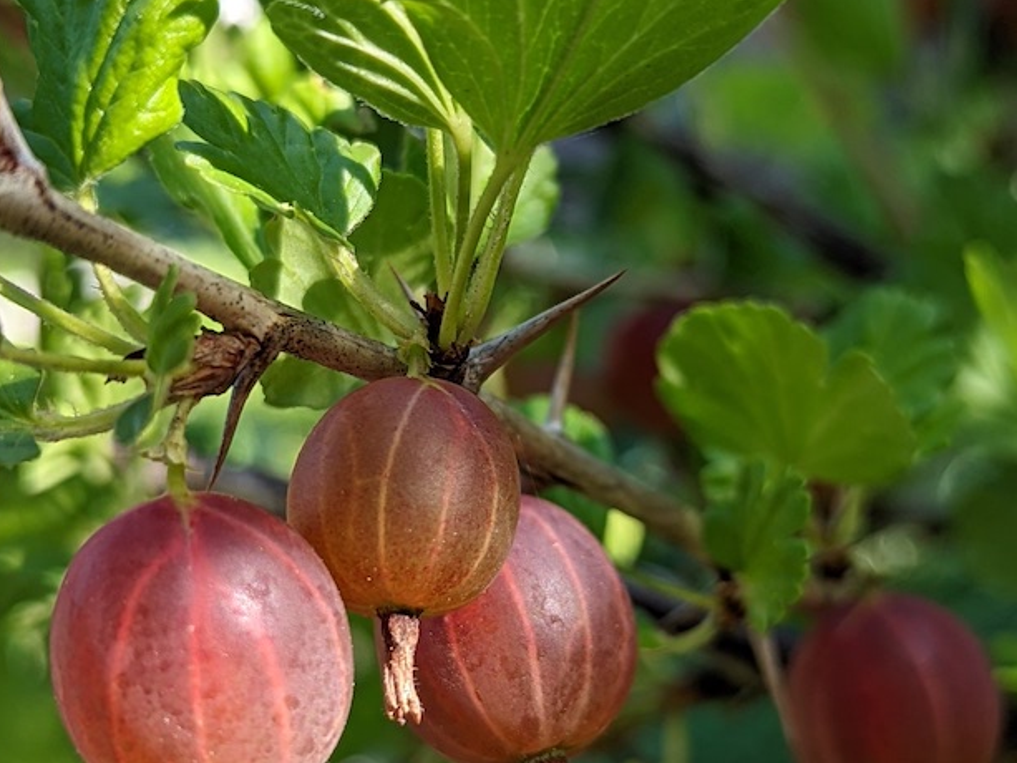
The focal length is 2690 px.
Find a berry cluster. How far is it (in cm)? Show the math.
Pixel: (274, 644)
Opposite edges: (55, 692), (609, 564)
Apparent size = √((609 - 55)² + (692 - 564)²) = 569 px
True size ≈ 3.5 cm
Distance from the camera = focal length × true size / apparent size = 2690 × 3.5 / 569 = 16.5 cm
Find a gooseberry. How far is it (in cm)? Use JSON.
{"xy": [199, 659], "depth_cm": 16.3}
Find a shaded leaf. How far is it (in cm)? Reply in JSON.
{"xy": [113, 27], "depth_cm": 17.0}
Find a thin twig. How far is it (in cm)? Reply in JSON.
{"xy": [213, 299], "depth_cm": 16.4}
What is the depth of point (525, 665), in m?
0.174
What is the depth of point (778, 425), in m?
0.209
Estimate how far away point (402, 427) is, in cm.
16.4
